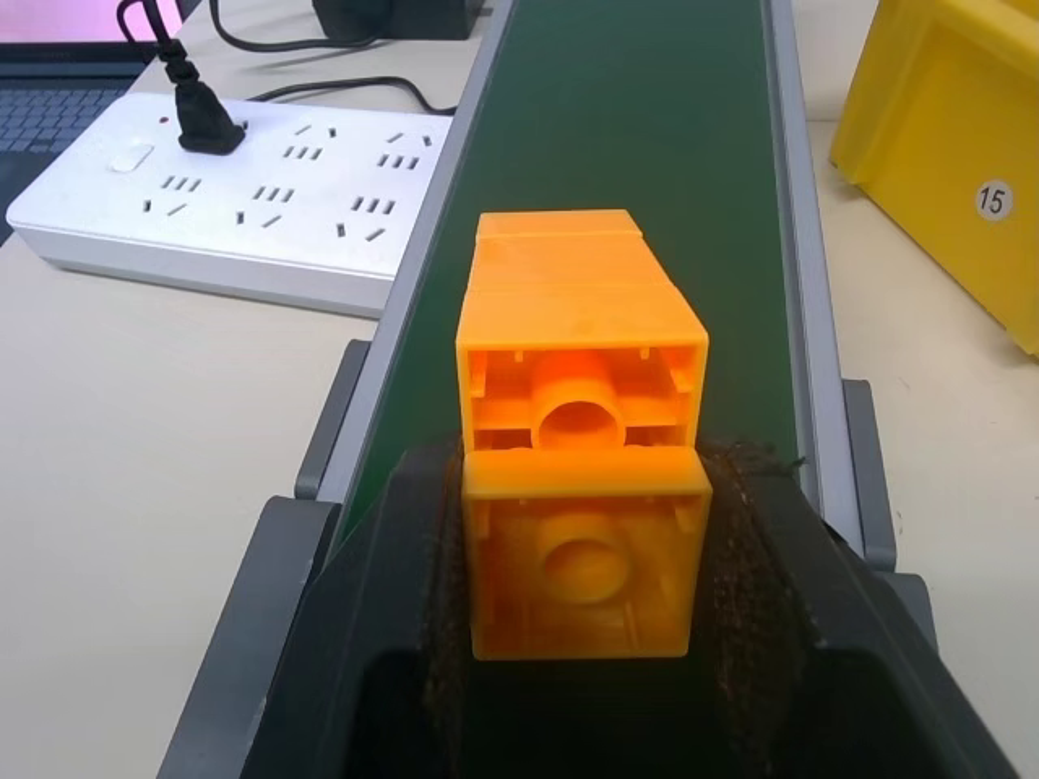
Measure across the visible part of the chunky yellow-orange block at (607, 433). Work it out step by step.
Actual size: about 3.2 cm
Endpoints: (465, 437), (694, 432)
Apparent size = sqrt((694 - 465)^2 + (437 - 432)^2) = 229 px
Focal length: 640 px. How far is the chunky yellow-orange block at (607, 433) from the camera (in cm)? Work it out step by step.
Depth = focal length * actual size / apparent size = 640 * 3.2 / 229 = 8.9 cm
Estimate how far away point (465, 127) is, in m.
0.190
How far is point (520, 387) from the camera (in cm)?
9.2
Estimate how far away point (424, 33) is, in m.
0.351
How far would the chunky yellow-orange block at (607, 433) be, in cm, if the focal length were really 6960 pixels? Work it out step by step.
Depth = focal length * actual size / apparent size = 6960 * 3.2 / 229 = 97.3 cm
